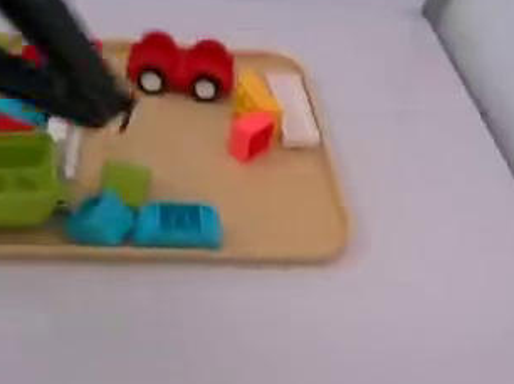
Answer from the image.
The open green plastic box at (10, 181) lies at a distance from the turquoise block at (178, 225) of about 12cm.
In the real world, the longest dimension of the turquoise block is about 6cm.
